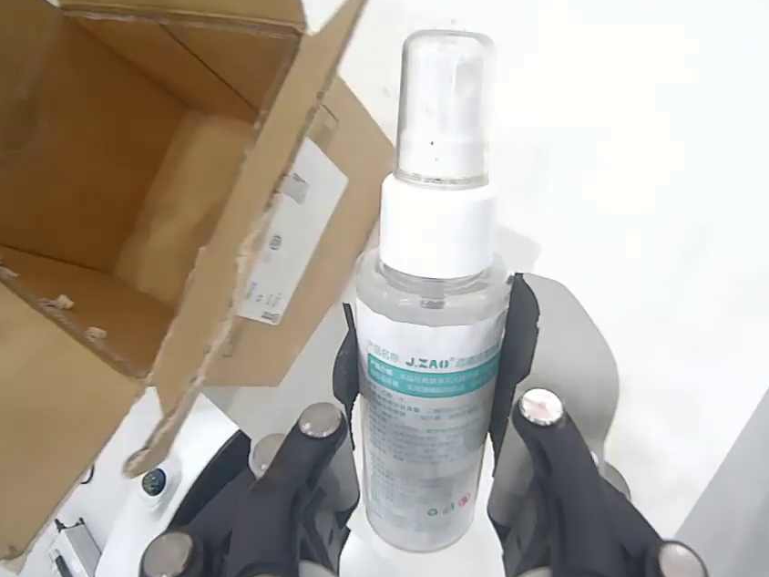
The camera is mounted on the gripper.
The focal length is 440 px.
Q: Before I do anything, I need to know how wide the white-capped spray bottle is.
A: about 3.4cm
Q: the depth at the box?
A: about 45.0cm
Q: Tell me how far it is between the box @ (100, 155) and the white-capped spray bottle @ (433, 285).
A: about 52.4cm
